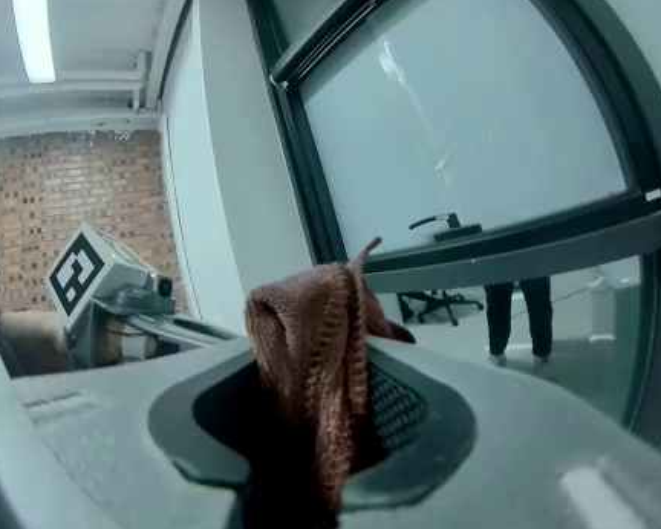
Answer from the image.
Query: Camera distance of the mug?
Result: mug not visible
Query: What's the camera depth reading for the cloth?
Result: about 8.5 cm
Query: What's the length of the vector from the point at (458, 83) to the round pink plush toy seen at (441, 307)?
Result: no round pink plush toy in view
